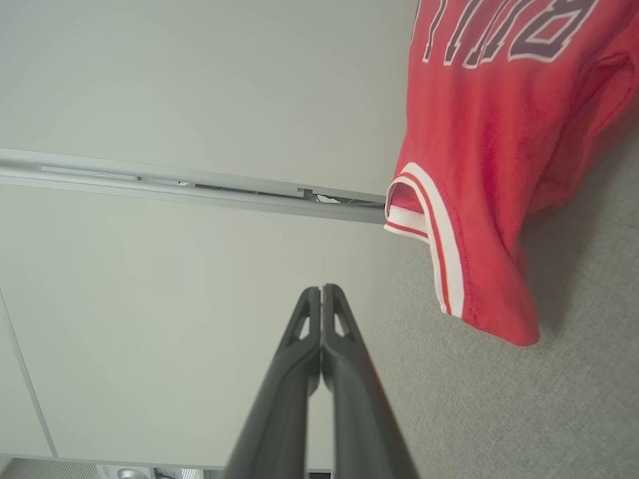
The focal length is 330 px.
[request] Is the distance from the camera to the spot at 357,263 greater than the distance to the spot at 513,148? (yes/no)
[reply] yes
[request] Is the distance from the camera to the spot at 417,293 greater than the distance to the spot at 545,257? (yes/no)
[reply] yes
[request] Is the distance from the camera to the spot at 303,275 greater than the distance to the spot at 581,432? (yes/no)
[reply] yes
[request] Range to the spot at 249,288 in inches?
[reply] The depth is 33.8 inches.
